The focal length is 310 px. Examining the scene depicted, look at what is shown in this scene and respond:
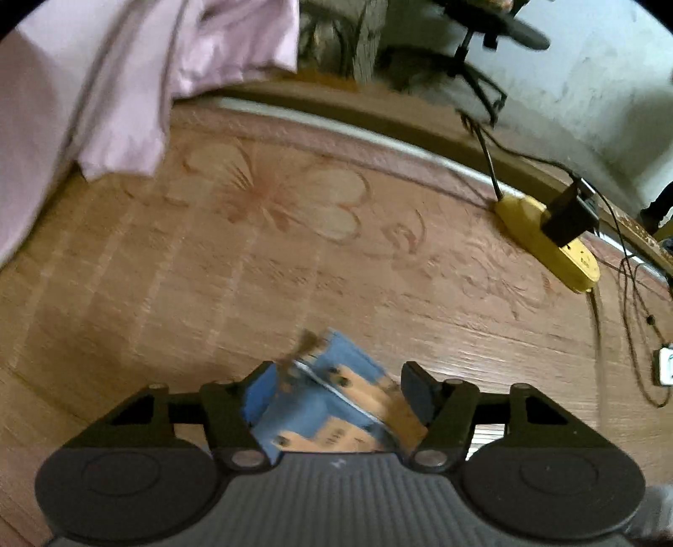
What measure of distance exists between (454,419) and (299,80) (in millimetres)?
361

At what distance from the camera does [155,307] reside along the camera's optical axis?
0.664 feet

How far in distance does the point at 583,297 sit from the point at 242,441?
0.405 metres

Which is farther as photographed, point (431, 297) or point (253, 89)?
point (253, 89)

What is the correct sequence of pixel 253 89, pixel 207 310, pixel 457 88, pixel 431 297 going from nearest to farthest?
1. pixel 207 310
2. pixel 431 297
3. pixel 253 89
4. pixel 457 88

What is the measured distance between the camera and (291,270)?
237mm

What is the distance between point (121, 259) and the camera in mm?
210

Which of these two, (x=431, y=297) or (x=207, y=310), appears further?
(x=431, y=297)

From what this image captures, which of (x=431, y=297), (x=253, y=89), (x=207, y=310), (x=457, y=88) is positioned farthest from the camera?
(x=457, y=88)

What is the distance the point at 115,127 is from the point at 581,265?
20.72 inches

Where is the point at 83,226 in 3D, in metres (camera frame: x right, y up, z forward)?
(-0.241, 0.060, 0.212)

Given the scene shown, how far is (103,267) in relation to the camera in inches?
8.00

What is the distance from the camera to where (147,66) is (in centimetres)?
20.3

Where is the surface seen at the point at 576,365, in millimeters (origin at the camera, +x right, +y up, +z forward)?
(256, -81, 258)

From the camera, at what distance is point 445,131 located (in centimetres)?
30.8

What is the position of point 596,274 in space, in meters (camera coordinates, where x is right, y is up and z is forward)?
(0.310, 0.020, 0.282)

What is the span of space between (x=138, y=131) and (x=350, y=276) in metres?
0.267

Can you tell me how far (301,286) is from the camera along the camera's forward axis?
0.765 feet

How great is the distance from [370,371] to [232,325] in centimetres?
10.1

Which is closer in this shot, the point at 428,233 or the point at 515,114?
the point at 428,233

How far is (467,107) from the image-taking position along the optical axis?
119.6 cm

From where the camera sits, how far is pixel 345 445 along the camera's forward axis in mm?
182

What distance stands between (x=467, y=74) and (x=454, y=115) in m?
1.121
